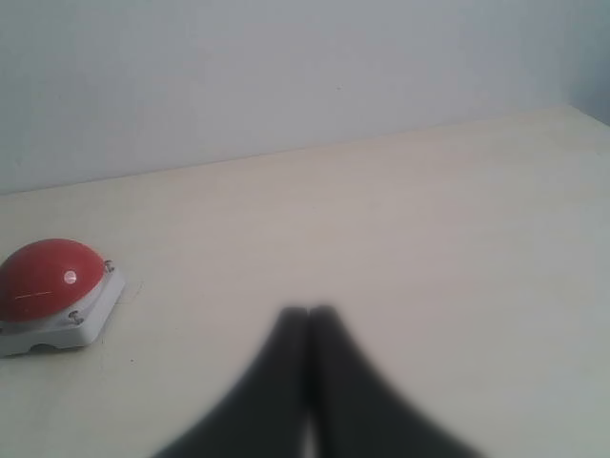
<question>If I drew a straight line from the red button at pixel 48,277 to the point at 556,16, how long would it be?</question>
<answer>approx. 66.8 cm</answer>
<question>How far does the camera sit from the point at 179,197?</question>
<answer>approx. 60.8 cm</answer>
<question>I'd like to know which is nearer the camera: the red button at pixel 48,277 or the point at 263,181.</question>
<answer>the red button at pixel 48,277</answer>
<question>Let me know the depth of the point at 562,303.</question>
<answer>approx. 36.7 cm</answer>
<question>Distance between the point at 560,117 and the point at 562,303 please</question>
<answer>approx. 39.7 cm</answer>
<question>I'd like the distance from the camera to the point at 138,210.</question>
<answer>approx. 59.1 cm</answer>
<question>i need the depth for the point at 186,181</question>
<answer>approx. 64.4 cm</answer>
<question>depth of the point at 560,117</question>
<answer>approx. 66.7 cm</answer>
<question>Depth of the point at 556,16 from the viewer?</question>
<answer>approx. 62.7 cm</answer>
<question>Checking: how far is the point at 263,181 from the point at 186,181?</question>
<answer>approx. 11.1 cm</answer>
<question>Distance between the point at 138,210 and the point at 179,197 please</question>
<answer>approx. 5.2 cm</answer>
